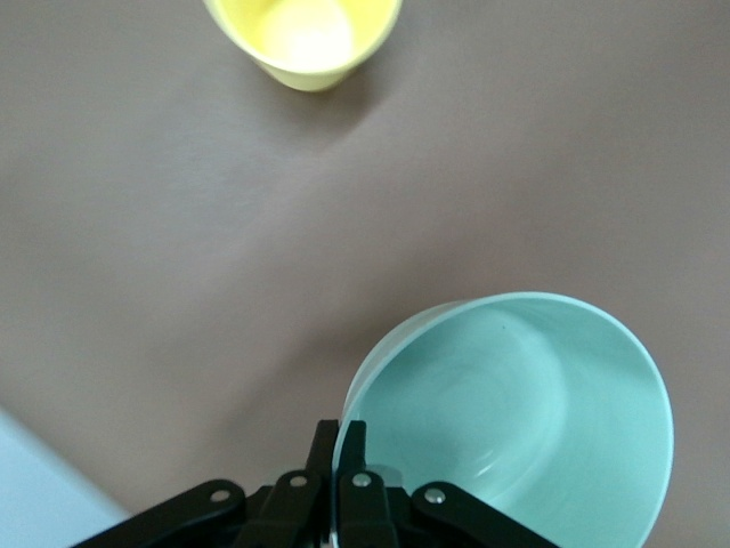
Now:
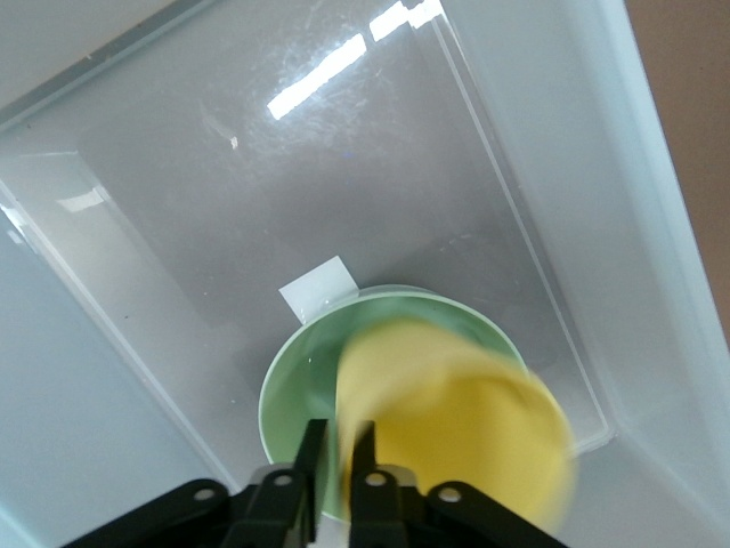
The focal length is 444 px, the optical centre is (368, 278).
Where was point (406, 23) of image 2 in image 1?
out of view
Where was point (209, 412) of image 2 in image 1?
out of view
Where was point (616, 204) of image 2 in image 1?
[141, 456]
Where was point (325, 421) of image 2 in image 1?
on the gripper
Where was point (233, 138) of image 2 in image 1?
out of view
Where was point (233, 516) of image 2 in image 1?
on the gripper
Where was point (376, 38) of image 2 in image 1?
out of view
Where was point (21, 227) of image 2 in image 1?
out of view
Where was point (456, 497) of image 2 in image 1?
on the gripper
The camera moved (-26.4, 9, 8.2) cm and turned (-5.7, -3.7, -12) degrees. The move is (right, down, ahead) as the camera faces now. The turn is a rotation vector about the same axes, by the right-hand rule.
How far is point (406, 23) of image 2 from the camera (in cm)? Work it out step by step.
In image 1: out of view, so can't triangulate
Depth by eye ~ 18.7 cm
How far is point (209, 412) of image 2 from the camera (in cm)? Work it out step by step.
In image 1: out of view, so can't triangulate
Depth by eye ~ 24.4 cm
